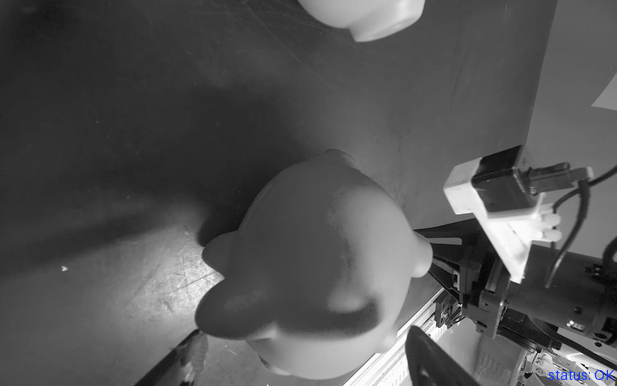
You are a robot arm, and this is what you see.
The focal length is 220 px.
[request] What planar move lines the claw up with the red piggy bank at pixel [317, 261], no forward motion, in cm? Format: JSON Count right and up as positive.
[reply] {"right_cm": 0.5, "up_cm": 2.9}
